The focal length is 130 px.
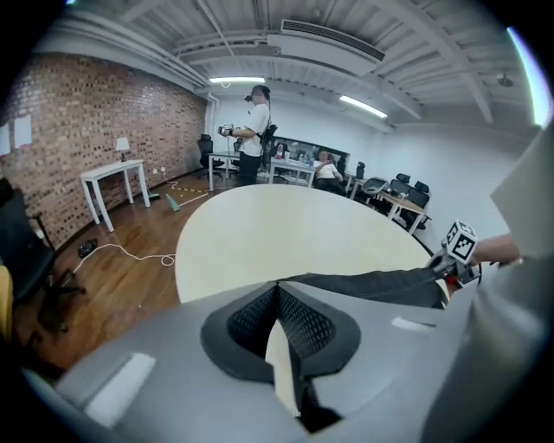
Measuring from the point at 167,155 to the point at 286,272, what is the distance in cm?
363.7

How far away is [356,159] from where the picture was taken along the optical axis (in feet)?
12.495

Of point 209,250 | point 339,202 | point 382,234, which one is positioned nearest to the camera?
point 209,250

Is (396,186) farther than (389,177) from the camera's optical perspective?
No

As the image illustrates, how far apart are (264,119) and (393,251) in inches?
57.10

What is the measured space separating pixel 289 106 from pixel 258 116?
3.175 m

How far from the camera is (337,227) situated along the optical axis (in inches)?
18.02

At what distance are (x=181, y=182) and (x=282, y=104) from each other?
3576 millimetres

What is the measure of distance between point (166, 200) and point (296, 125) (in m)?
3.943

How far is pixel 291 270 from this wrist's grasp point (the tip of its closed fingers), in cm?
16.2

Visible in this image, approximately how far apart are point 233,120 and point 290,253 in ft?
14.876

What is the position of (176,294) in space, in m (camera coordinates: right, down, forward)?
(-0.776, 0.588, 0.779)

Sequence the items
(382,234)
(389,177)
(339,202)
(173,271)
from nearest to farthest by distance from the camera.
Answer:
(382,234)
(339,202)
(173,271)
(389,177)

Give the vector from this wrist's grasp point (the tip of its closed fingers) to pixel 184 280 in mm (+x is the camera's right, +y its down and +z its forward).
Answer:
(-174, 60, 86)

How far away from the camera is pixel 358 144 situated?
353.2 centimetres

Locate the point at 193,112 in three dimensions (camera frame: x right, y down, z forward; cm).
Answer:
(-229.9, -294.3, 265.2)

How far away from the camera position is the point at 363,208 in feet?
2.391

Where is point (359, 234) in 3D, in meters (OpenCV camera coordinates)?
(0.307, 0.060, 0.433)

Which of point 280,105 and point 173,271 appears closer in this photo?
point 173,271

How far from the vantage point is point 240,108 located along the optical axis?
3.137 m

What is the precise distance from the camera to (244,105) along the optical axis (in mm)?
3094

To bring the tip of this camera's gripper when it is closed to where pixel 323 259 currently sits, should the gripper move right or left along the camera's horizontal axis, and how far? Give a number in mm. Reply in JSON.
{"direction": "right", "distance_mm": 107}

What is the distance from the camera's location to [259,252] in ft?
0.960

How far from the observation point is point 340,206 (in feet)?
2.175

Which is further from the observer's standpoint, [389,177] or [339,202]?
[389,177]

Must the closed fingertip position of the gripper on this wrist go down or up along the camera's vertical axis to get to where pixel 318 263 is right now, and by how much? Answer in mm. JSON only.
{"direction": "down", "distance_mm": 51}

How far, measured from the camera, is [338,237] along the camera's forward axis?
0.398 metres
